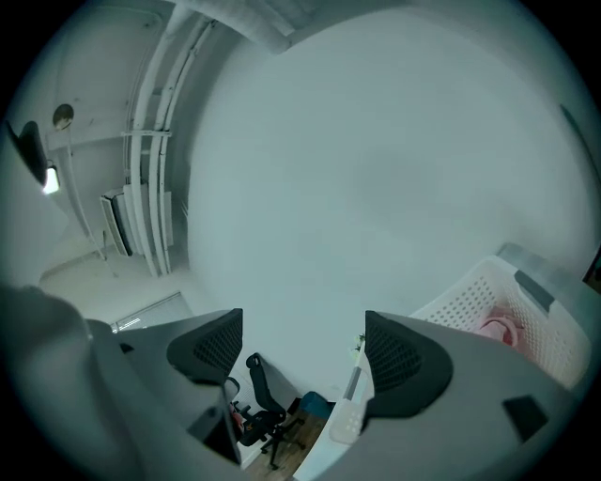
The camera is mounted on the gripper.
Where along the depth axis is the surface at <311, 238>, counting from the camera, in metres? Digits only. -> 0.54
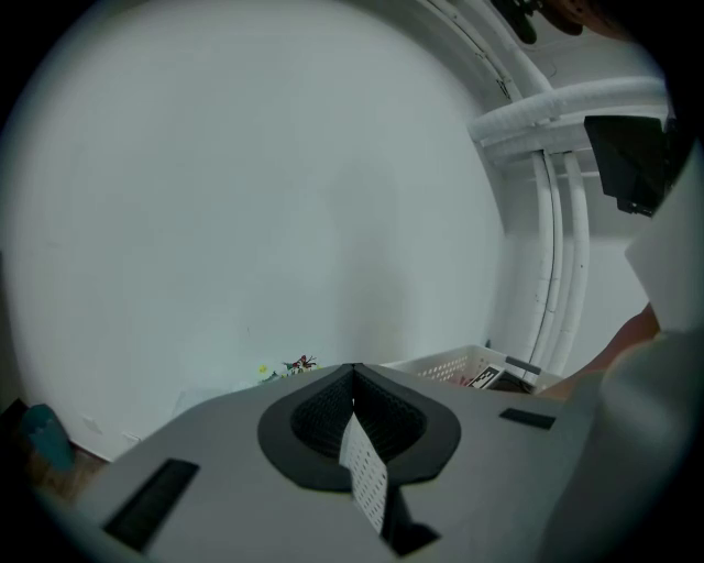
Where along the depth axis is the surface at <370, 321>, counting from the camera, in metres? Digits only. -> 0.41
